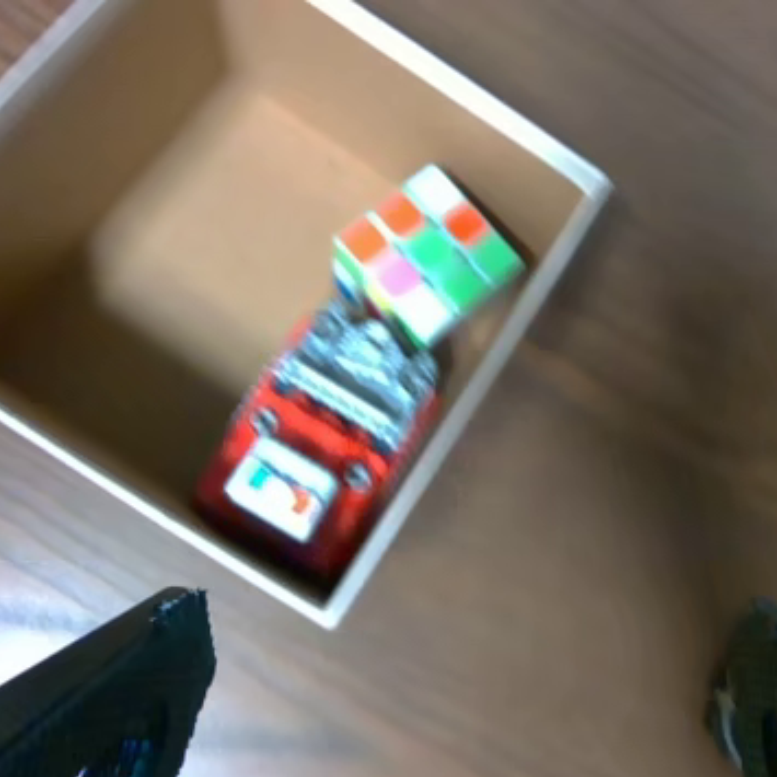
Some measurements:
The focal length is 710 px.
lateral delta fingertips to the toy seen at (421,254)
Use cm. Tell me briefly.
Best guess: 1.8 centimeters to the left.
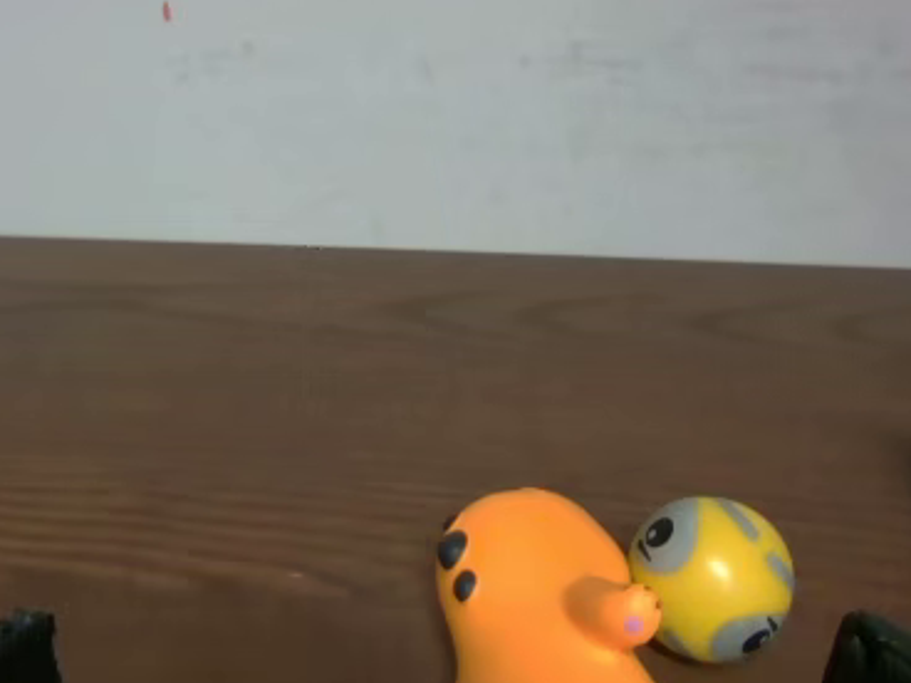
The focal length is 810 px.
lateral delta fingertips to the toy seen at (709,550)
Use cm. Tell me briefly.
Best guess: 9.8 centimeters to the right.
